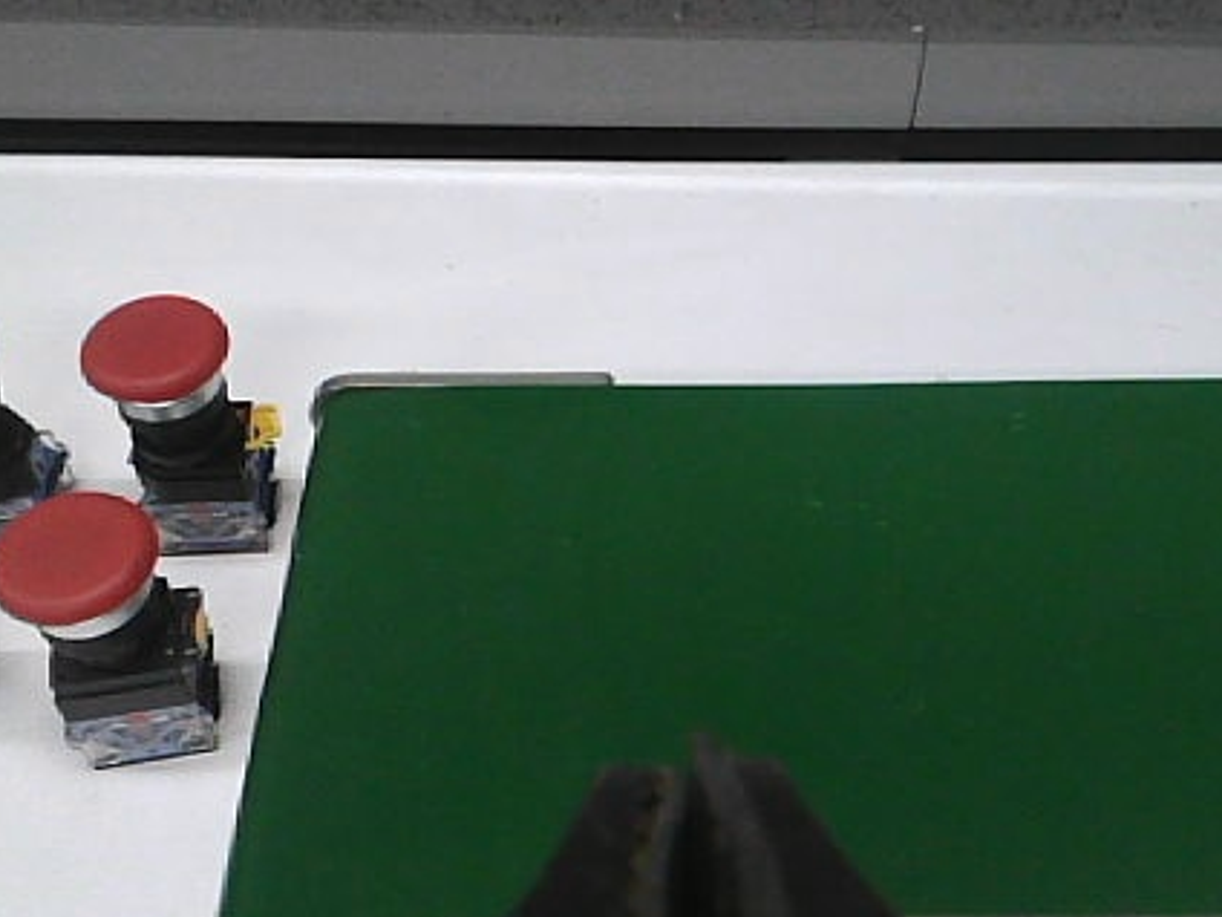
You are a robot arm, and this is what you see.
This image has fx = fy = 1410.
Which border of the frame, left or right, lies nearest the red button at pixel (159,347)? Left
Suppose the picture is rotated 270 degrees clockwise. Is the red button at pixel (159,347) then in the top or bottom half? Bottom
